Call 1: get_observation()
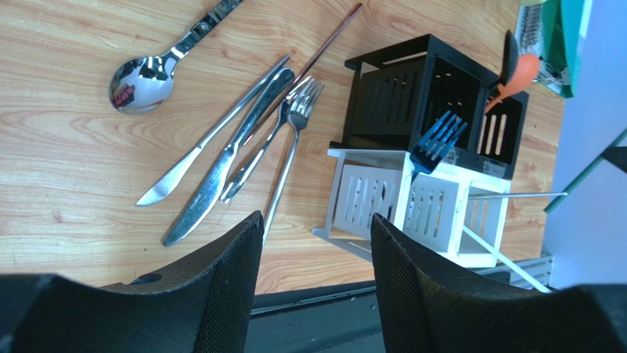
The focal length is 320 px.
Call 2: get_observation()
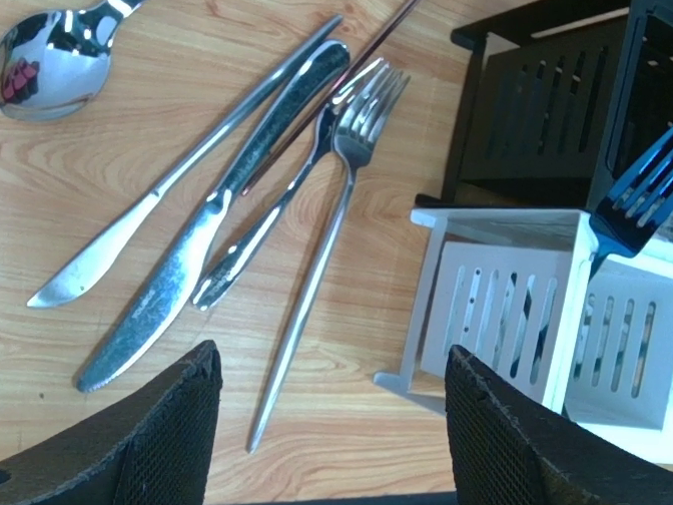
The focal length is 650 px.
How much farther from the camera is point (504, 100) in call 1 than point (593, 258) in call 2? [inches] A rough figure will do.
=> 4
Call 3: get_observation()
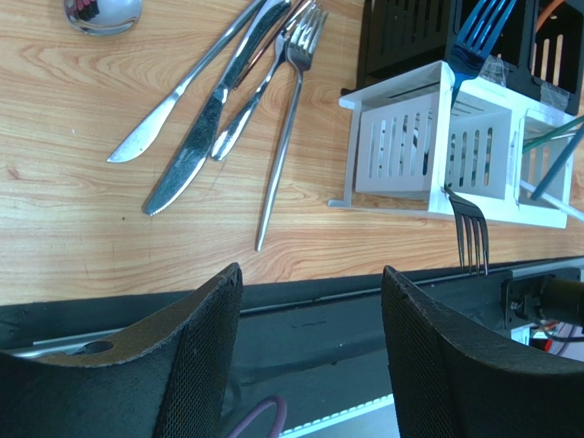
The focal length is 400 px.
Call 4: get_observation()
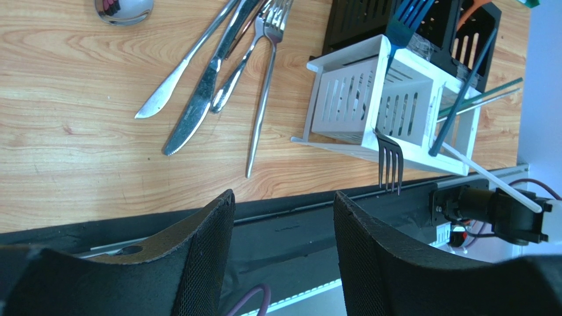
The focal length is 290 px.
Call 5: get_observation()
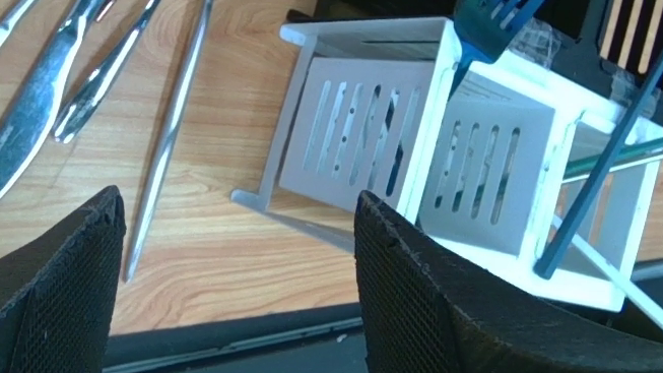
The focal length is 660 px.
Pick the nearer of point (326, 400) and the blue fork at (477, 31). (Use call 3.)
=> blue fork at (477, 31)
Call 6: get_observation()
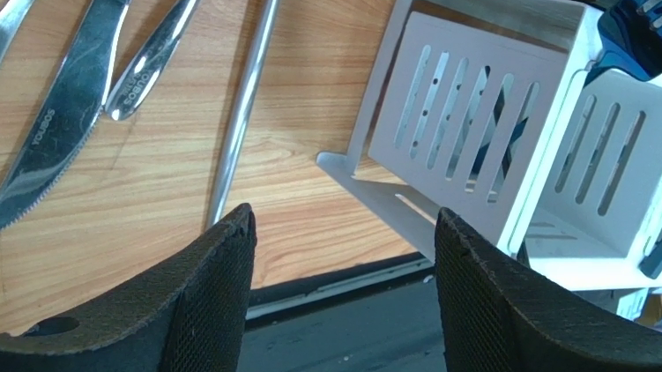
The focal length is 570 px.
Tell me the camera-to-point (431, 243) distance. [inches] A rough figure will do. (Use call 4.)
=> 22
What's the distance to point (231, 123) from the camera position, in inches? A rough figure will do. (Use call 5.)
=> 15
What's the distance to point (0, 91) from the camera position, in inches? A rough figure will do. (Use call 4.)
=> 9
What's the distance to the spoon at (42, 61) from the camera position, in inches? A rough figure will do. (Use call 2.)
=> 10
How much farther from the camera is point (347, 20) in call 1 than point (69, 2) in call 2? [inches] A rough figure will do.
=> 4
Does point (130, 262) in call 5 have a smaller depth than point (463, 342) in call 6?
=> No
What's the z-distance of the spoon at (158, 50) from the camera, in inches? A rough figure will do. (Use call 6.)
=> 10
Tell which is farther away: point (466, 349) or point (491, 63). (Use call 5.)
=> point (491, 63)
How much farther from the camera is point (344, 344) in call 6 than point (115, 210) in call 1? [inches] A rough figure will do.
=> 4
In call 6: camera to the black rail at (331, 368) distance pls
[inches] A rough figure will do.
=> 15
